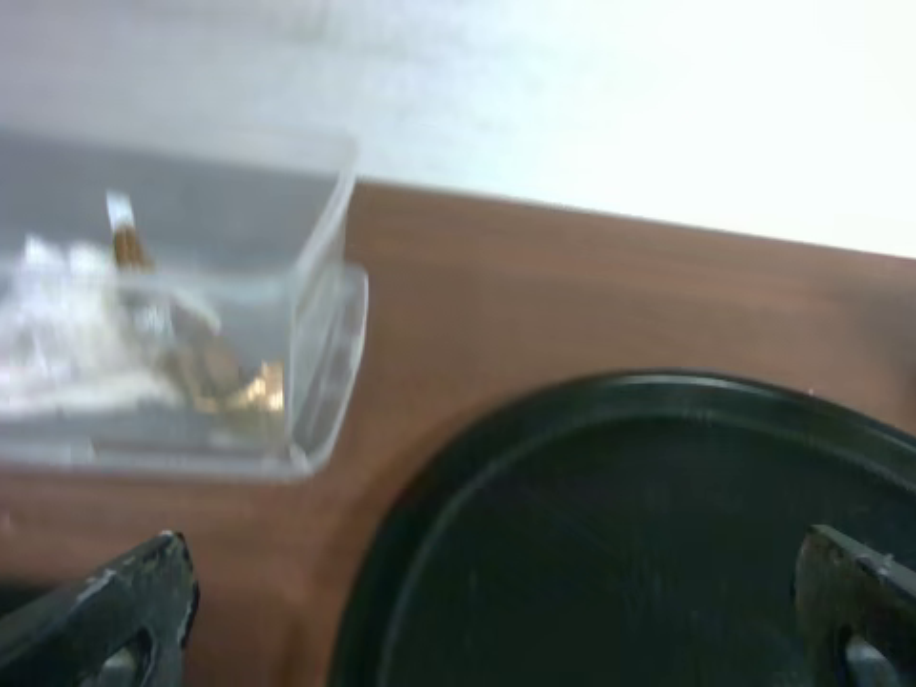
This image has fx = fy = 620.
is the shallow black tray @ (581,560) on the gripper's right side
yep
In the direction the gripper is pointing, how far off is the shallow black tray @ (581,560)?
13.5cm along the approach axis.
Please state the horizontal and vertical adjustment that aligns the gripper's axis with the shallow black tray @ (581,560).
It's 3.8cm to the right and 13.5cm down.
